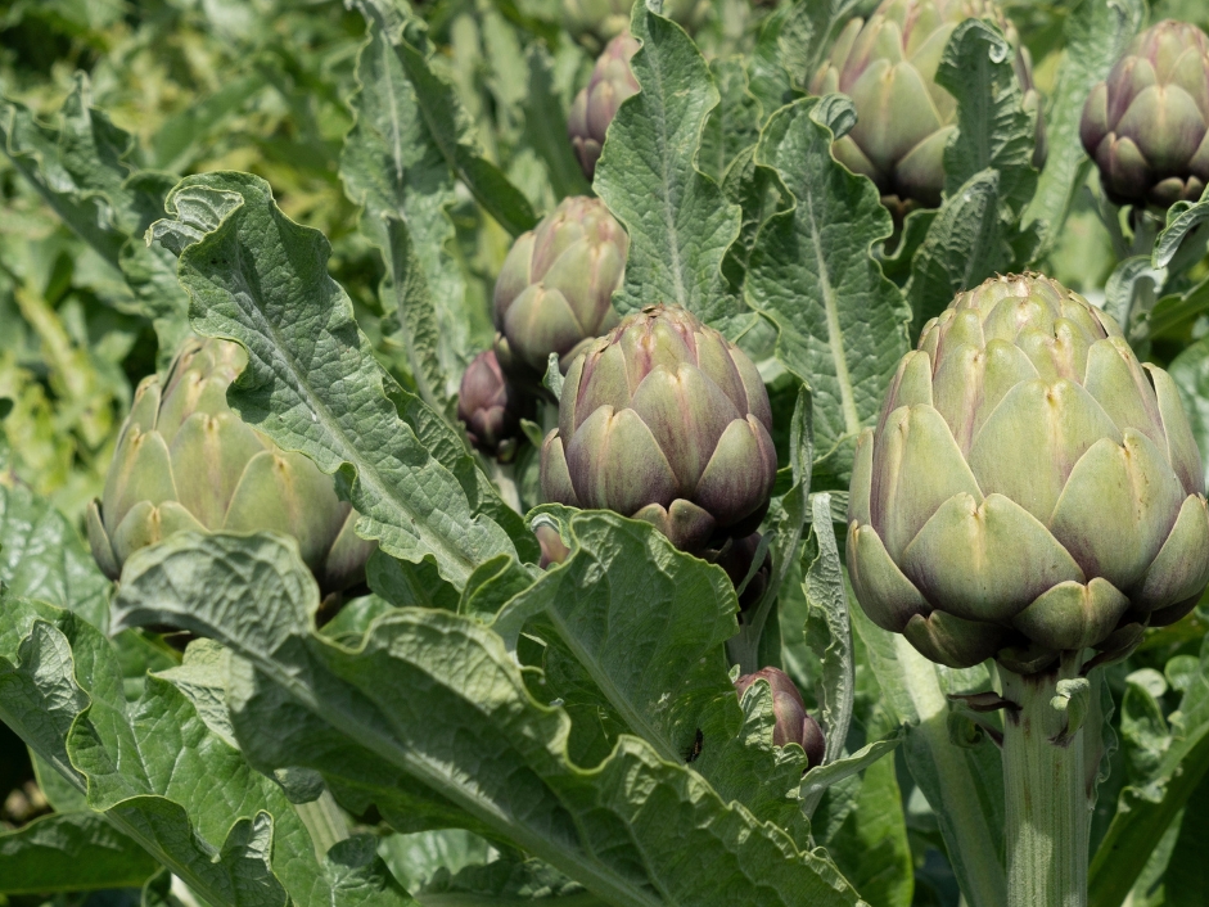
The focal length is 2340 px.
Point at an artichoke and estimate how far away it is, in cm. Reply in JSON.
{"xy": [1028, 486], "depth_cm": 63.0}
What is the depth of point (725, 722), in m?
0.689
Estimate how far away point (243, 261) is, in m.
0.710
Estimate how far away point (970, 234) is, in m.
0.814
